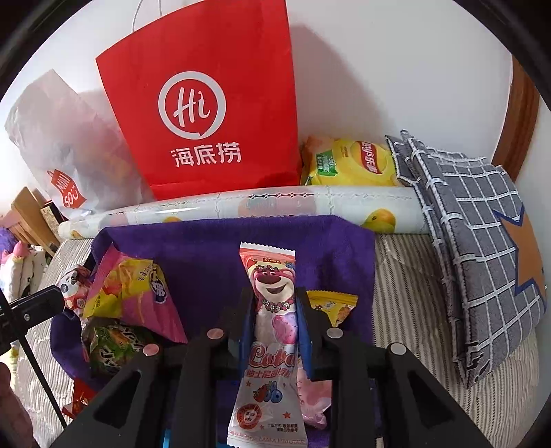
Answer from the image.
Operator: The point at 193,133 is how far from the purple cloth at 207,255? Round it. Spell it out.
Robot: fourteen centimetres
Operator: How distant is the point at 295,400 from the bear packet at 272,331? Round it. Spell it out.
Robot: four centimetres
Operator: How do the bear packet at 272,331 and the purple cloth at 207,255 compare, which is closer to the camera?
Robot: the bear packet
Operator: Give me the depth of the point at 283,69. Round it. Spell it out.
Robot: fifteen centimetres
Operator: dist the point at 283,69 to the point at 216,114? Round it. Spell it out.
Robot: nine centimetres
